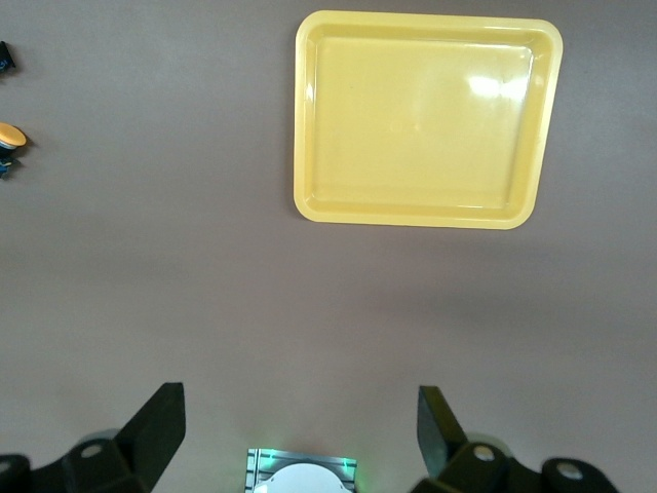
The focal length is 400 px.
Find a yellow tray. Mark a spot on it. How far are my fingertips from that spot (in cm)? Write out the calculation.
Where the fingertips would meet: pixel (305, 392), depth ≈ 16.4 cm
Yellow tray: pixel (427, 119), depth ≈ 54.2 cm
Ahead = object depth - fingertip depth = 54.2 - 16.4 = 37.8 cm
Right of the fingertips ≈ 14.3 cm
Down from the fingertips ≈ -23.5 cm
Distance = √(ahead² + right² + down²) = √(37.8² + 14.3² + (-23.5)²) = 46.8 cm
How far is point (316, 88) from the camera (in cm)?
53.2
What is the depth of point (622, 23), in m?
0.505
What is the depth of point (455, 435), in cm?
11.4
